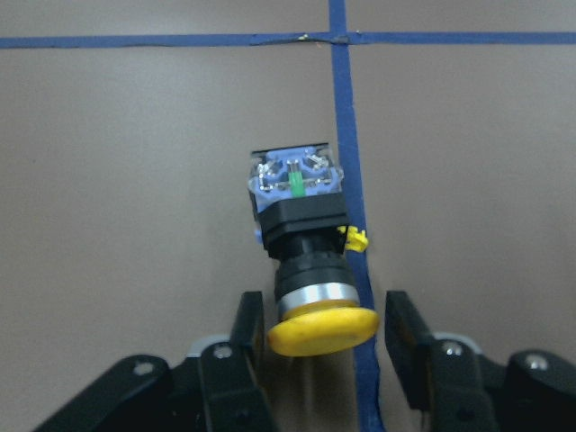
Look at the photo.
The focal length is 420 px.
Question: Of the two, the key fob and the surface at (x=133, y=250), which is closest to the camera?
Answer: This photo doesn't show any key fob.

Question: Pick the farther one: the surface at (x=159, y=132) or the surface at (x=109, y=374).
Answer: That's the surface at (x=159, y=132).

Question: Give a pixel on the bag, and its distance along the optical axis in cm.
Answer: I can't spot any bag.

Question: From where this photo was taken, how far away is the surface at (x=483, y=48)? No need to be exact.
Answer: The depth is 24 cm.

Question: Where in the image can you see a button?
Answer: (x=306, y=243)

